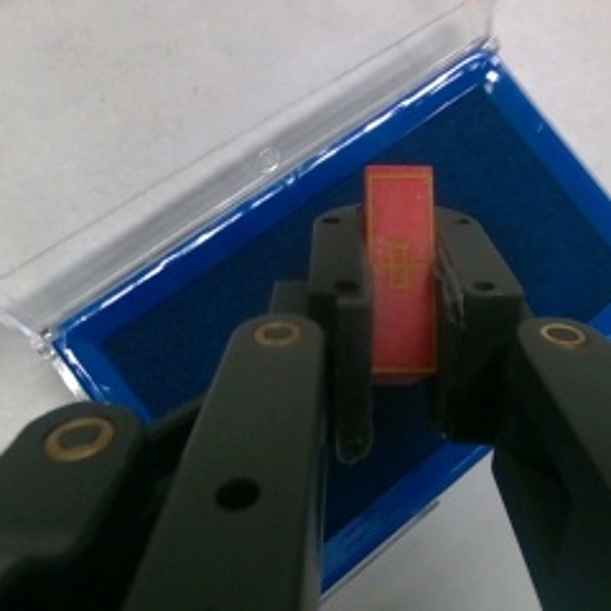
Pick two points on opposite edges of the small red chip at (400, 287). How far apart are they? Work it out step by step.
Real span ≈ 3.9 cm
Opposite edges: (400, 166), (400, 378)
Span in the image = 378 - 166 = 212 px
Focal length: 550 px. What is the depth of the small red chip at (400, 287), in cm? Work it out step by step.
Depth = focal length * real span / span in the image = 550 * 3.9 / 212 = 10.1 cm
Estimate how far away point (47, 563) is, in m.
0.047
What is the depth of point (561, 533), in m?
0.069
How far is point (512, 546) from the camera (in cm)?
14.2
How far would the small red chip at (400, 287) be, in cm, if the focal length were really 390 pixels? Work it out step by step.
Depth = focal length * real span / span in the image = 390 * 3.9 / 212 = 7.2 cm
